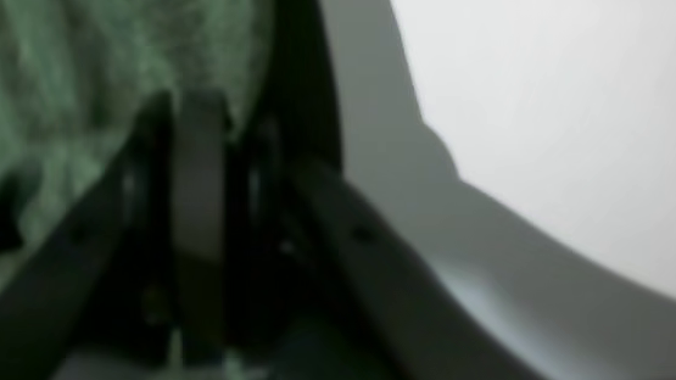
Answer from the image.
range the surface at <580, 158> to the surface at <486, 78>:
17 mm
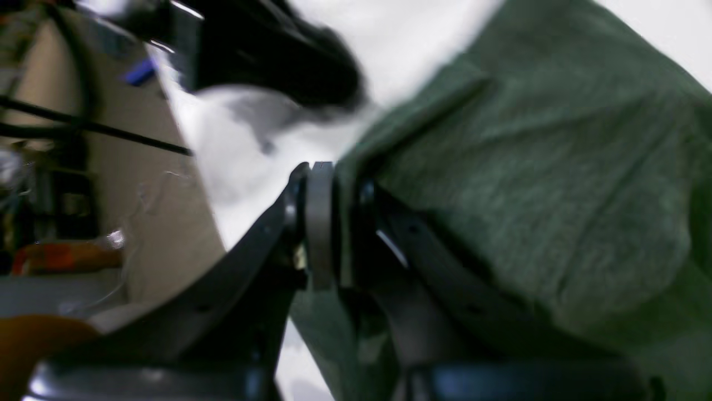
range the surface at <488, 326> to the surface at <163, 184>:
1753 mm
